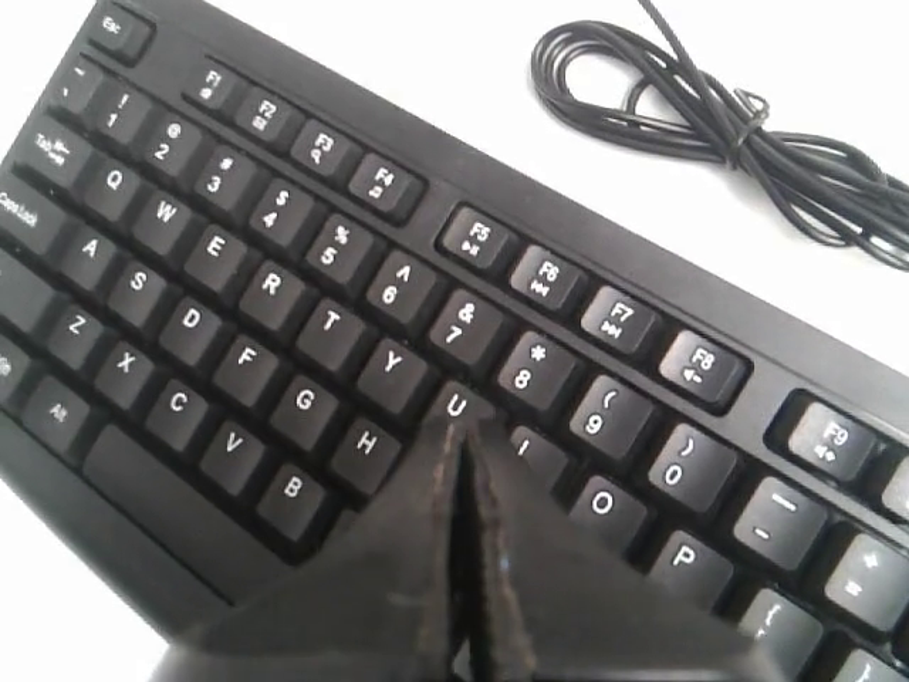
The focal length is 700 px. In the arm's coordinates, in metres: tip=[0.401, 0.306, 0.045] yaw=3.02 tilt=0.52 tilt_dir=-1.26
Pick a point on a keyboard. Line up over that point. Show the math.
Keyboard: pixel (263, 273)
Spot straight below the gripper: (496, 481)
Gap right in the image ~ -0.060 m
Gap up in the image ~ 0.049 m
Image right, in the arm's axes = (cos(yaw), sin(yaw)) = (cos(3.02), sin(3.02)) = (-0.993, 0.121)
Image up, in the arm's axes = (-sin(yaw), cos(yaw)) = (-0.121, -0.993)
Move = gap right * image right + gap up * image up = -0.060 * (-0.993, 0.121) + 0.049 * (-0.121, -0.993) = (0.054, -0.056) m
Goal = tip + move = (0.401, 0.306) + (0.054, -0.056) = (0.455, 0.250) m
Distance to move = sqrt(0.054**2 + (-0.056)**2) = 0.078 m
Lined up already (within 0.02 m)? 0.078 >= 0.02, so no
